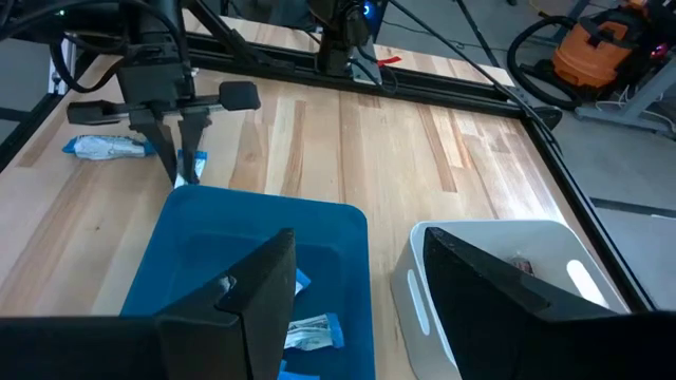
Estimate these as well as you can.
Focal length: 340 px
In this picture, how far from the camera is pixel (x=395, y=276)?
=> 35.3 cm
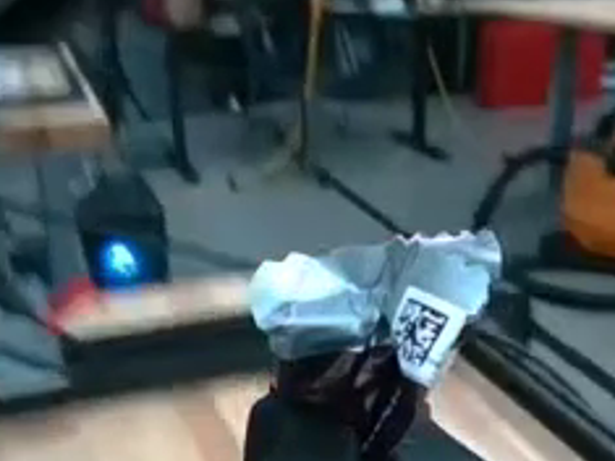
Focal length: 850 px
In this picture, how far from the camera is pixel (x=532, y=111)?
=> 511.1 cm
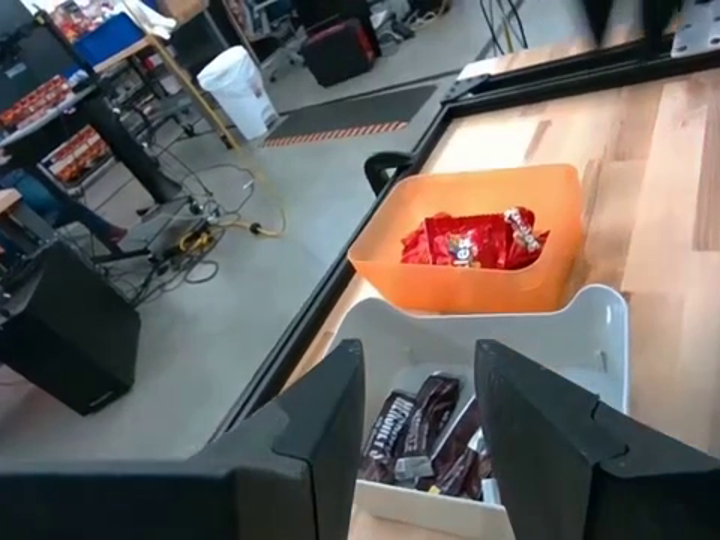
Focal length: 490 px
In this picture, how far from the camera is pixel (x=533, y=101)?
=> 63.7 cm
